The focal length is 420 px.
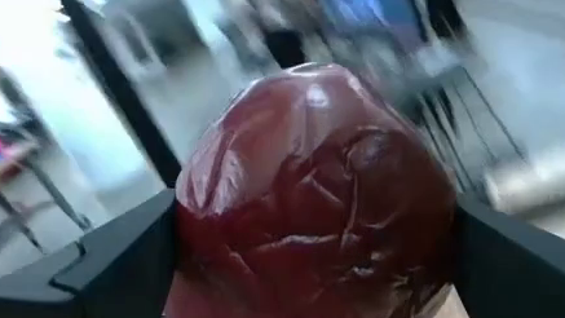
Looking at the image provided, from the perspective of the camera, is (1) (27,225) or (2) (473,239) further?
(1) (27,225)

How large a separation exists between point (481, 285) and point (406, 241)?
0.017m

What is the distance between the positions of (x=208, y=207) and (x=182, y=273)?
18 millimetres

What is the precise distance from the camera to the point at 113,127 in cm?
406.8

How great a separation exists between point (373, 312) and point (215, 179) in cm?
4.4

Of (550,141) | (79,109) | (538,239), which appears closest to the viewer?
(538,239)

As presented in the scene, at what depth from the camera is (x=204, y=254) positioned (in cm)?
9.2

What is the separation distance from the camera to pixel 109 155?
4159mm

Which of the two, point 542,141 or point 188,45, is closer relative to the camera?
point 542,141

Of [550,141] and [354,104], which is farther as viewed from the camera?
[550,141]

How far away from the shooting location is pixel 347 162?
3.40 inches

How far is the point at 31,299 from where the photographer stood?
0.051m

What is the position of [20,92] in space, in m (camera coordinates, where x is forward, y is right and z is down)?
(3.554, -2.293, -0.582)

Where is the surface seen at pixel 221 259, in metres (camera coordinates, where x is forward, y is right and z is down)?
(0.091, -0.013, 0.021)

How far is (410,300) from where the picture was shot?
0.092 metres

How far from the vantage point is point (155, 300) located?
89 mm

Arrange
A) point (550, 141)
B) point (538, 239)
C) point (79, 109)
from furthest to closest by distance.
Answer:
point (79, 109) > point (550, 141) > point (538, 239)

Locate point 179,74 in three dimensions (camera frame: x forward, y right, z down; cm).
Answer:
(418.3, -104.9, -86.0)

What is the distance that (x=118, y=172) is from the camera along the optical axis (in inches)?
167.66

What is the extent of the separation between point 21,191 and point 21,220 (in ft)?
0.862

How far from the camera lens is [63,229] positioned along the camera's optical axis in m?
3.958

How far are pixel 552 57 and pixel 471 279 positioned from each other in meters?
3.487

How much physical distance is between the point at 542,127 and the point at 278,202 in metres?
2.640
